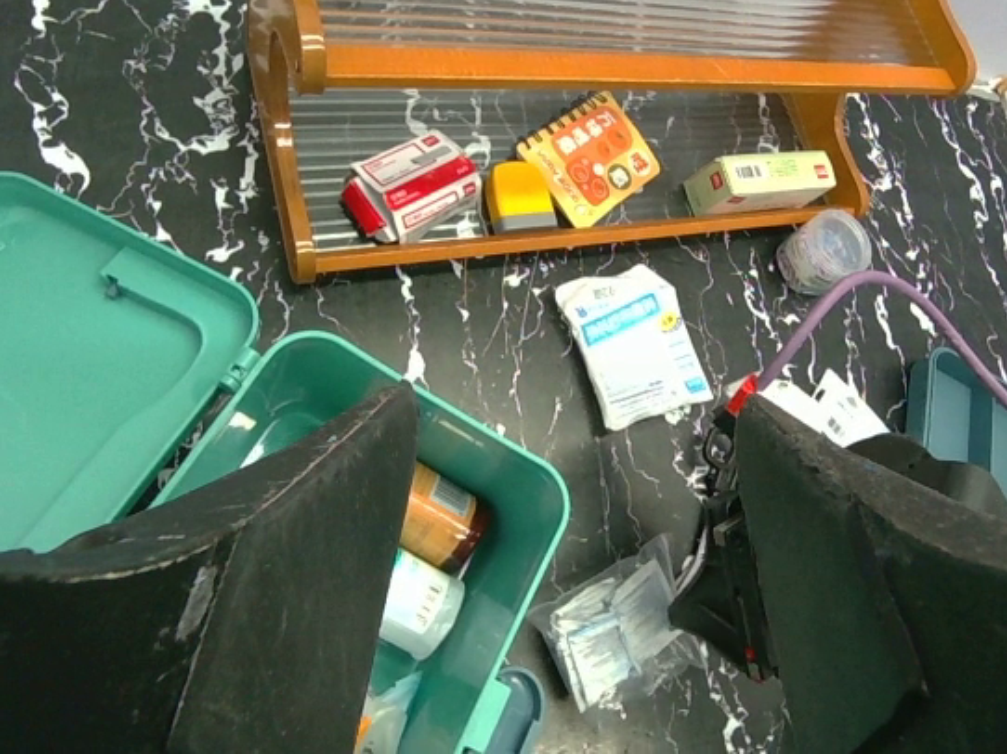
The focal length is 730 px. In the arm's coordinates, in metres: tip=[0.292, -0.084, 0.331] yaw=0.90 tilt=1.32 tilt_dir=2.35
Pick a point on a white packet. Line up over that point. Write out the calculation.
White packet: at (632, 342)
Where the gripper would land: (343, 551)
Error right in the picture ~ 0.177 m
Error up in the picture ~ 0.149 m
Picture right, in the arm's axes = (cos(yaw), sin(yaw)) = (cos(0.90), sin(0.90)) = (0.622, 0.783)
Picture up, in the arm's axes = (-sin(yaw), cos(yaw)) = (-0.783, 0.622)
Move = error right * picture right + error up * picture up = 0.177 * (0.622, 0.783) + 0.149 * (-0.783, 0.622) = (-0.007, 0.231) m
Goal = tip + move = (0.292, -0.084) + (-0.007, 0.231) = (0.285, 0.147) m
Length of the move = sqrt((-0.007)**2 + 0.231**2) = 0.231 m
Lined up already (within 0.02 m)? 0.231 >= 0.02, so no
